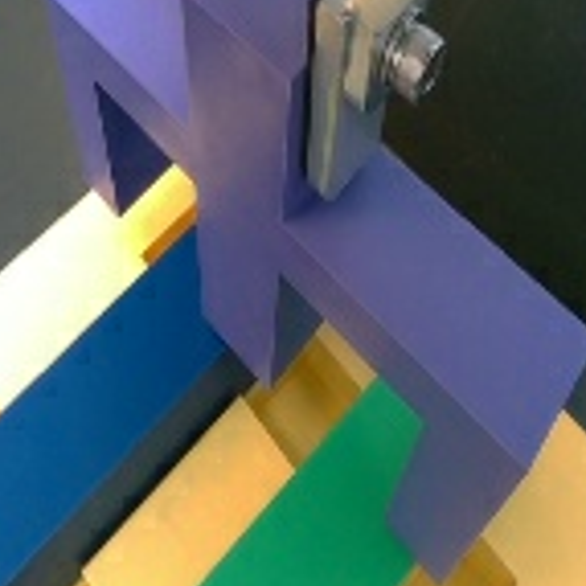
I want to know how far the surface at [129, 14] is from the camera. Answer in cm. Digits only.
17.3
How far is the surface at [321, 473] from where the picture was taken? Answer in cm. Digits only.
19.5
What depth does the camera see the surface at [280, 514] at? Answer in cm. Digits only.
19.1
Guess how far the surface at [538, 71] is from the lens. Answer in cm. Digits only.
27.2
Give the depth of the surface at [563, 153] relative to the camera. Answer in cm. Digits only.
27.7
In terms of depth, which comes first from the camera: the surface at [526, 379] or the surface at [157, 67]?
surface at [526, 379]
Using depth, how far is the surface at [157, 67] from the surface at [526, 379]? Answer in cm. Digits only.
10.6
Not the pixel distance, the real one: how far is the surface at [321, 473] from the surface at [538, 71]? Answer in cm. Digits only.
16.5
